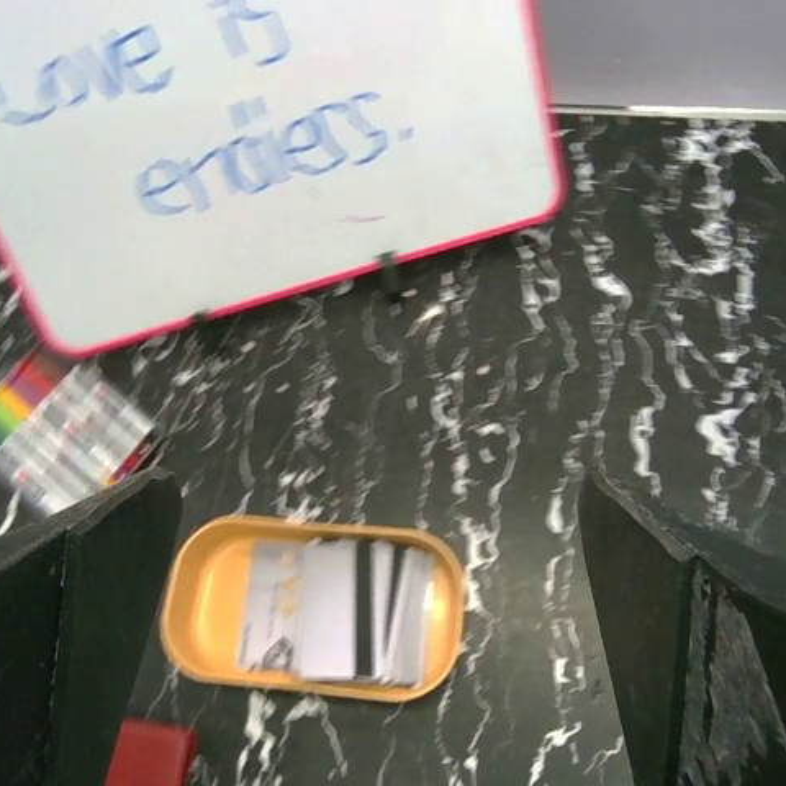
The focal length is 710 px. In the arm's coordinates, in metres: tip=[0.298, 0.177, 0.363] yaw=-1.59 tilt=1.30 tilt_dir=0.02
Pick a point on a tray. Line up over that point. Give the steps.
Tray: pixel (205, 593)
Where the gripper would land: (473, 644)
Error right in the picture ≈ -0.180 m
Error up in the picture ≈ 0.035 m
Picture right, in the arm's axes = (cos(yaw), sin(yaw)) = (cos(-1.59), sin(-1.59)) = (-0.019, -1.000)
Picture up, in the arm's axes = (-sin(yaw), cos(yaw)) = (1.000, -0.019)
Move = error right × picture right + error up × picture up = -0.180 × (-0.019, -1.000) + 0.035 × (1.000, -0.019) = (0.038, 0.179) m
New position = tip + move = (0.298, 0.177) + (0.038, 0.179) = (0.336, 0.356) m
Length of the move = √(0.038² + 0.179²) = 0.183 m
Lined up already (within 0.02 m)? 0.183 ≥ 0.02, so no
